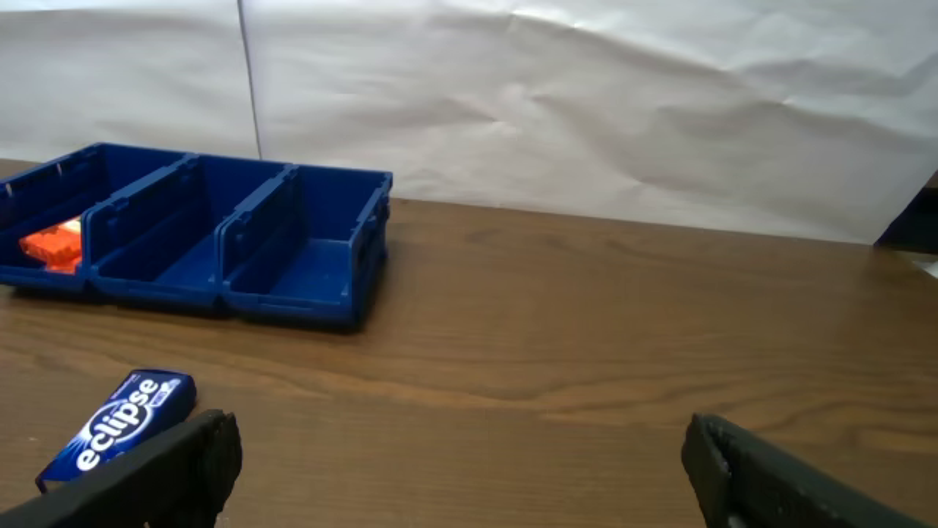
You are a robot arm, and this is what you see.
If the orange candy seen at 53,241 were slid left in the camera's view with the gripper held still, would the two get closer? no
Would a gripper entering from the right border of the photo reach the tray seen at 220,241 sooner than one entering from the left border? no
